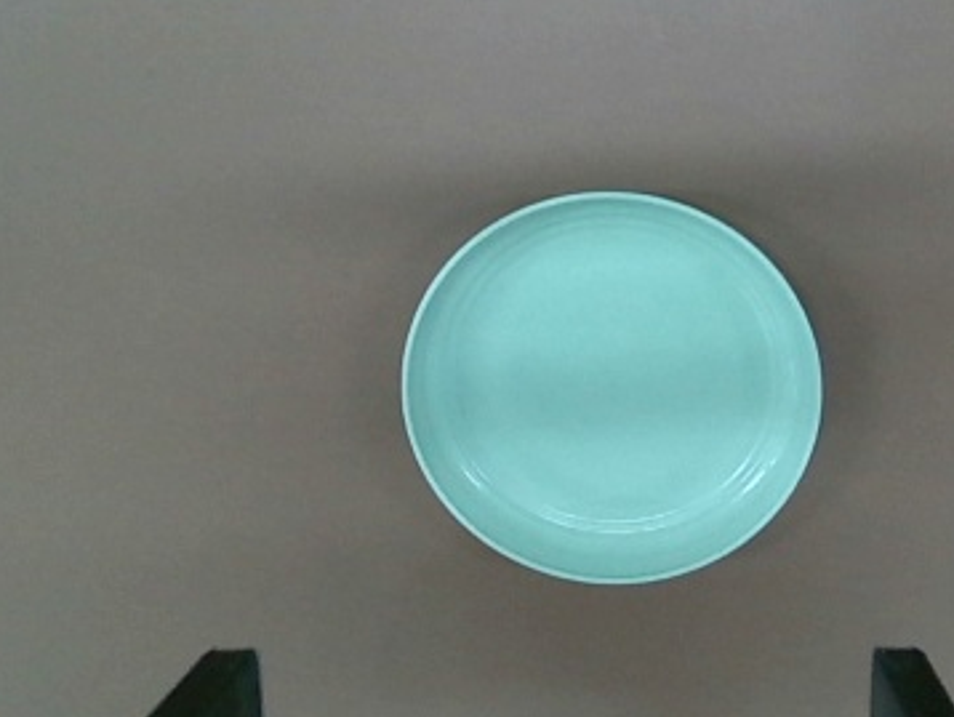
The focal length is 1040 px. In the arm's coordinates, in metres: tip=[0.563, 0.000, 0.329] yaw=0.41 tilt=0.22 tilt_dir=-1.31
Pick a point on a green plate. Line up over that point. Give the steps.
Green plate: at (611, 369)
Going straight down, the gripper lands at: (633, 208)
Gap right in the image: about -0.012 m
Gap up in the image: about -0.083 m
Image right, in the arm's axes = (cos(yaw), sin(yaw)) = (cos(0.41), sin(0.41)) = (0.917, 0.399)
Image up, in the arm's axes = (-sin(yaw), cos(yaw)) = (-0.399, 0.917)
Move = gap right * image right + gap up * image up = -0.012 * (0.917, 0.399) + (-0.083) * (-0.399, 0.917) = (0.022, -0.081) m
New position = tip + move = (0.563, 0.000) + (0.022, -0.081) = (0.585, -0.081) m
Length of the move = sqrt(0.022^2 + (-0.081)^2) = 0.084 m
Lined up before the move (within 0.02 m)? 0.084 >= 0.02, so no
